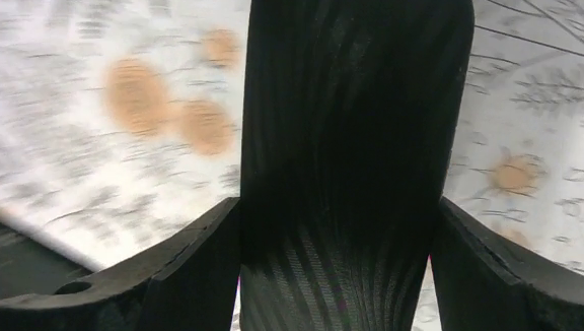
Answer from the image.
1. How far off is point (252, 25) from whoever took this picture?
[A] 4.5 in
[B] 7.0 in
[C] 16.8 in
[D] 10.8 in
A
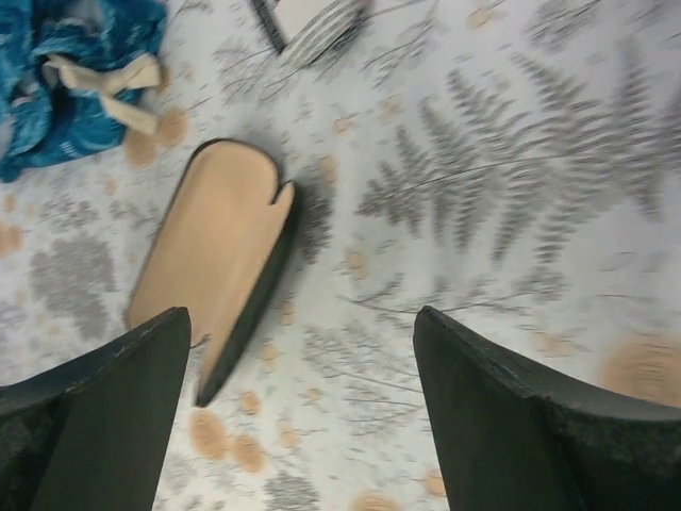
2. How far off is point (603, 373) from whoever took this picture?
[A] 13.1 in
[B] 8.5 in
B
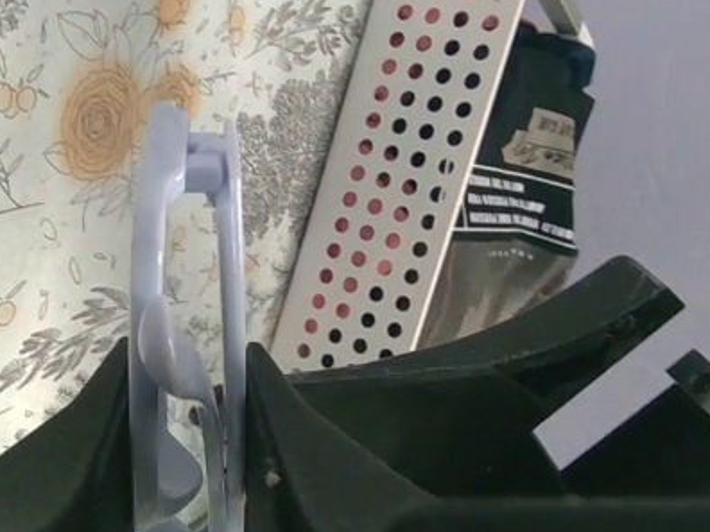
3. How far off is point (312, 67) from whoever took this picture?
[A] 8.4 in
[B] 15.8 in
B
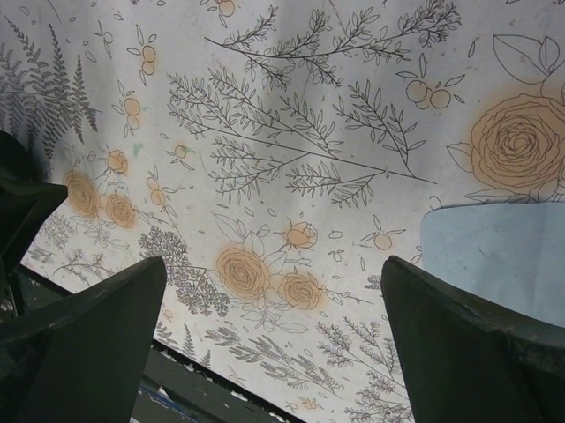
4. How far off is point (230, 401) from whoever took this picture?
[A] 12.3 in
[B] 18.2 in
A
